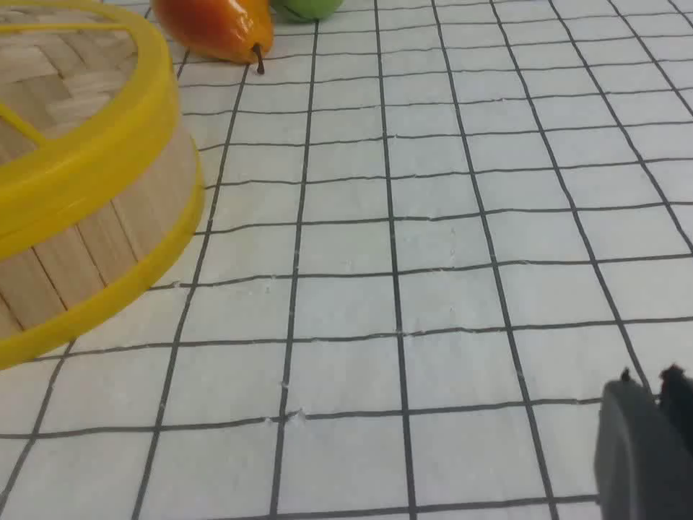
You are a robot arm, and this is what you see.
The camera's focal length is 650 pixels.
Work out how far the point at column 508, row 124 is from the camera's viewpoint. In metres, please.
I'd say 0.41 m.
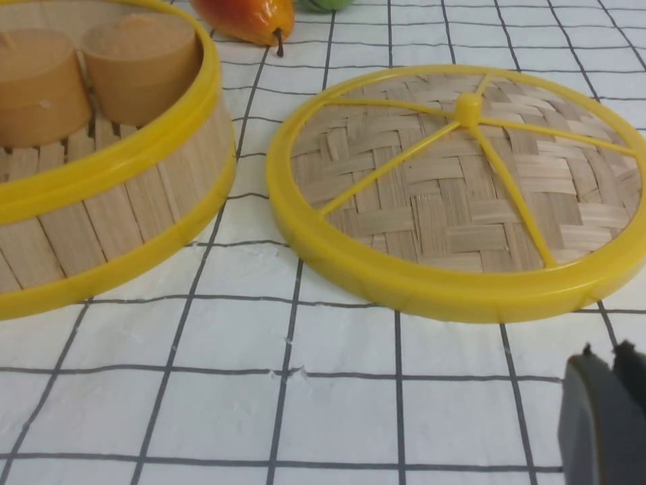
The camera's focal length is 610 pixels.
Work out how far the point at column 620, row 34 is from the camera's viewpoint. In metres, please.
I'd say 0.50 m.
